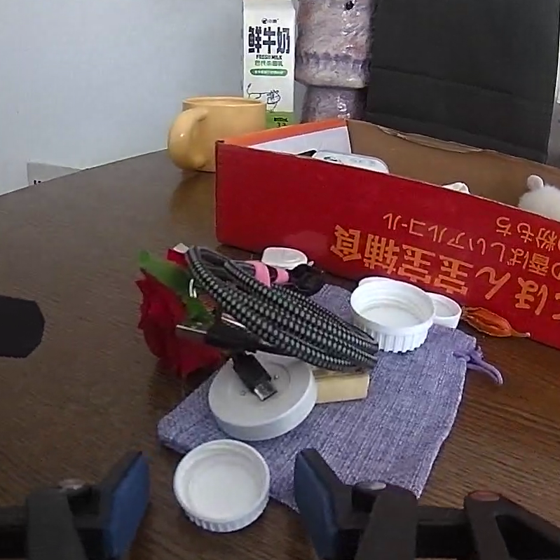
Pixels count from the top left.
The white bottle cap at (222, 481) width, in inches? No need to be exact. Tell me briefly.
Probably around 1 inch.
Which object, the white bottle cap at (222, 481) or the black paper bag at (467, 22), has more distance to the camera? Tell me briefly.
That's the black paper bag.
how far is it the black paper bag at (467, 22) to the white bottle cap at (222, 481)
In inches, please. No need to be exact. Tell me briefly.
They're about 26 inches apart.
